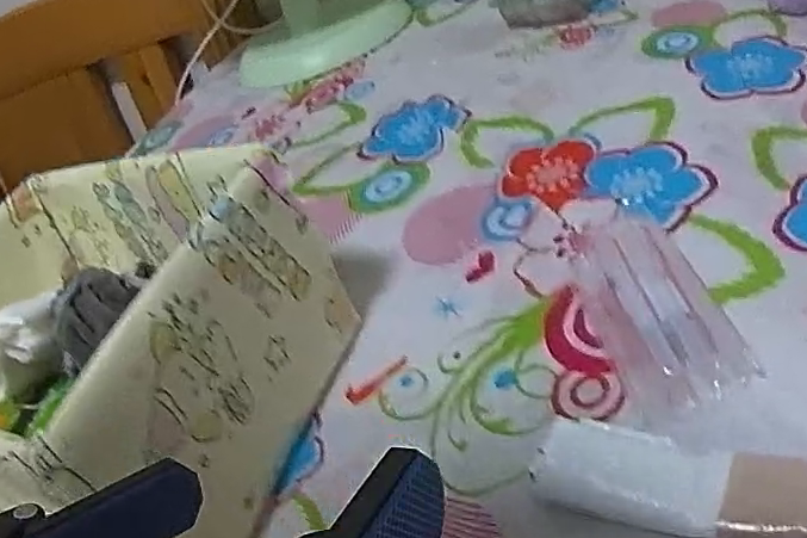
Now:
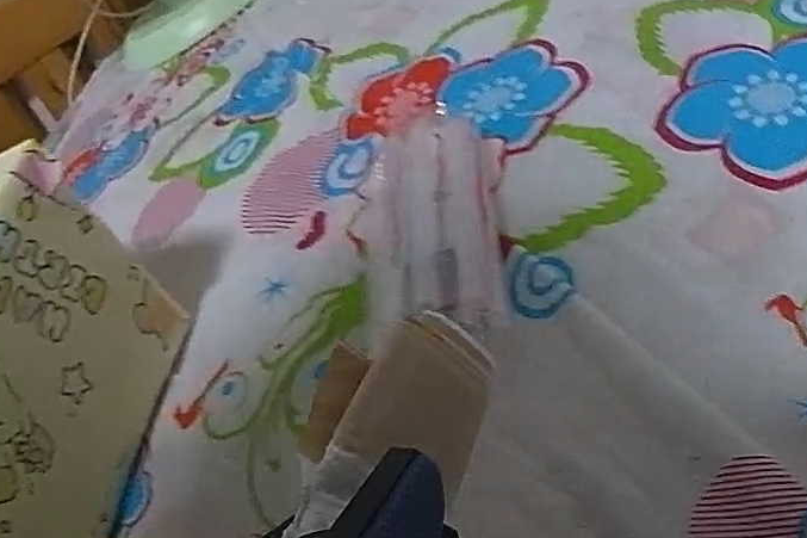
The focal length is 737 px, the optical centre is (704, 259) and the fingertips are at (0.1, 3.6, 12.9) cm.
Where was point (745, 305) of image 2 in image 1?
out of view
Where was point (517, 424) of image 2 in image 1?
[676, 428]
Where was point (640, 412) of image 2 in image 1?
[768, 428]
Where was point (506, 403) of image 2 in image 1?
[666, 414]
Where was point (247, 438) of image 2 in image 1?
[428, 422]
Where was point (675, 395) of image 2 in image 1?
[792, 420]
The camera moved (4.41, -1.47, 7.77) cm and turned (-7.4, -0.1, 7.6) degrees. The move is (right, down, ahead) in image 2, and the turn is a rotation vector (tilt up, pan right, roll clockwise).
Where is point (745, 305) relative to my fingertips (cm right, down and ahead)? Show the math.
Same point in image 1: out of view, so can't triangulate
Depth ≈ 19.5 cm
Right of the camera = (x - centre x) × depth / focal length = (745 - 704) × 19.5 / 737 = 1.1 cm
Down from the camera = (y - centre y) × depth / focal length = (305 - 259) × 19.5 / 737 = 1.2 cm
Offset = (right, down, depth) - fingertips = (1.1, 1.2, 19.5) - (0.1, 3.6, 12.9) = (1.0, -2.4, 6.6) cm
Between the fingers? no
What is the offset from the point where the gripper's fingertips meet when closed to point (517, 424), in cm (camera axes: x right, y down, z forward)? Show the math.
Same point in image 1: (676, 428)
Lens distortion: small
With the camera's turn undone = (676, 428) rotated by (7.4, 0.1, -7.6) degrees = (694, 332)
Disparity in x = 694 - 517 = 177 px
Pixels from centre = 694 - 704 = -10 px
Depth = (focal length × move right - pixels from centre × move ahead) / disparity = (737 × 4.41 - (-10) × 7.77) / 177 = (3250.17 - (-77.7)) / 177 = 3327.87 / 177 = 18.8 cm
Right of the camera ≈ -5.0 cm
Down from the camera ≈ 4.4 cm
Offset = (right, down, depth) - fingertips = (-5.0, 4.4, 18.8) - (0.1, 3.6, 12.9) = (-5.1, 0.8, 5.9) cm
Between the fingers? no
